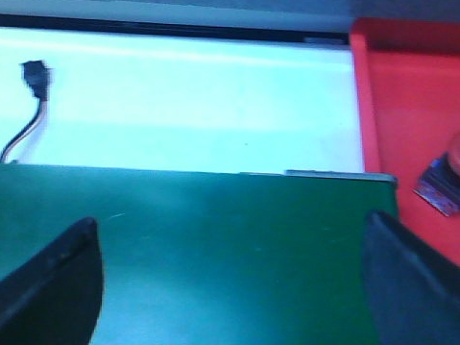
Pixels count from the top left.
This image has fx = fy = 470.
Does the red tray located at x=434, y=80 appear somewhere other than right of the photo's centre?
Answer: no
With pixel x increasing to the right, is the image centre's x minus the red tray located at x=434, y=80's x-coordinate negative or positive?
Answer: negative
